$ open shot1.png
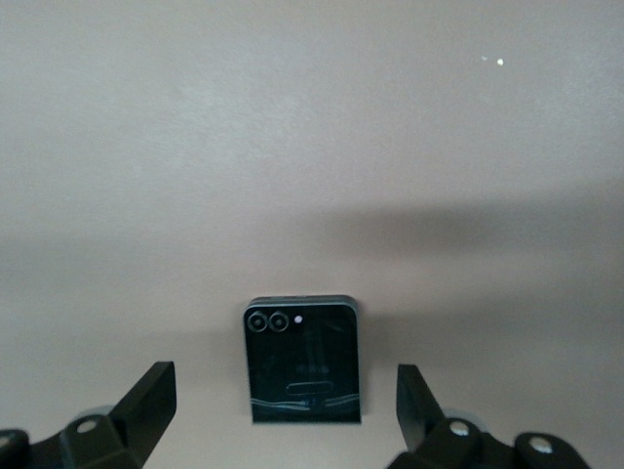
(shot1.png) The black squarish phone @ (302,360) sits 71 mm from the gripper's fingertips.
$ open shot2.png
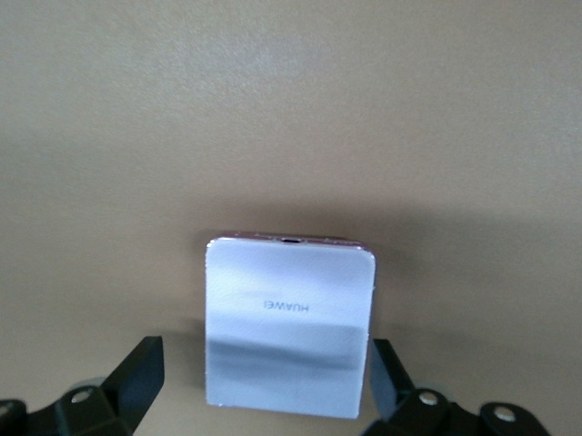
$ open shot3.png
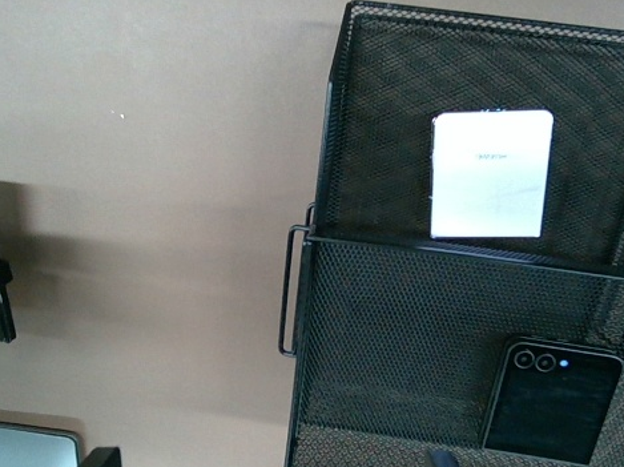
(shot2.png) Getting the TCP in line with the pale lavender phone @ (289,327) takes 9 mm to the right and 15 mm up.
